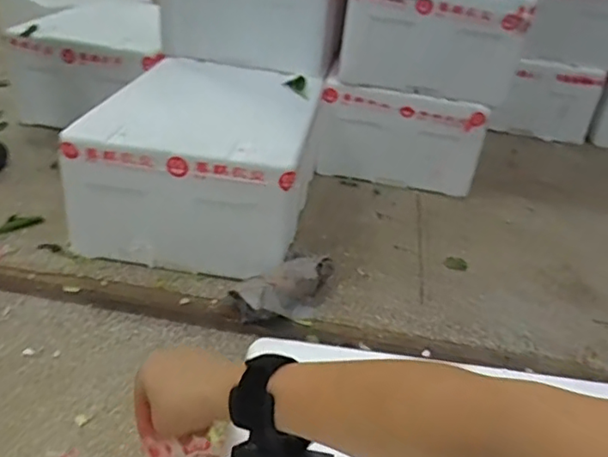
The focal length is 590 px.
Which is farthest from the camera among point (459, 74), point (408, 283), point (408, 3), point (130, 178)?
point (459, 74)

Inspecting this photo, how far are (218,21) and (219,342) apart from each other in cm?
94.2

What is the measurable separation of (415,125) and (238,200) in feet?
2.17

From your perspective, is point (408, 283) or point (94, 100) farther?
point (94, 100)

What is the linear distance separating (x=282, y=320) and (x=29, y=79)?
117.5 centimetres

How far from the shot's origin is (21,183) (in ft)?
4.76

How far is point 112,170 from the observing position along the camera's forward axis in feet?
3.49

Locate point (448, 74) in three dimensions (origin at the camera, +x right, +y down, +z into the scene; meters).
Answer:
(0.395, -0.421, 1.609)

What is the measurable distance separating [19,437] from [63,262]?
0.43m

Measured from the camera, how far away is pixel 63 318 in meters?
1.00

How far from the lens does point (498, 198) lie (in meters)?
1.62

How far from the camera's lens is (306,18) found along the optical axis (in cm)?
150.2

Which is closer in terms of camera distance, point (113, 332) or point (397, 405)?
point (397, 405)

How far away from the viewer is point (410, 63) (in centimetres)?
160.0

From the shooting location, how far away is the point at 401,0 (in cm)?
140.6

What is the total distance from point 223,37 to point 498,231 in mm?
886

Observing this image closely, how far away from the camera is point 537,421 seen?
29.0 centimetres

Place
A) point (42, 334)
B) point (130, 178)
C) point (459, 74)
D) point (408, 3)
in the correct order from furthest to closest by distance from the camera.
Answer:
point (459, 74), point (408, 3), point (130, 178), point (42, 334)

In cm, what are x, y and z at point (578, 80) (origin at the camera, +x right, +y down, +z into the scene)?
(89.0, -48.0, 191.1)

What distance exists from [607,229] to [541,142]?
609 millimetres

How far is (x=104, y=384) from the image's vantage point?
35.16 inches

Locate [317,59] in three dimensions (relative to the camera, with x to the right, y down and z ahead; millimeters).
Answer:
(36, -458, 1600)

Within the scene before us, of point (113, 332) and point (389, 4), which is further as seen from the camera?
point (389, 4)
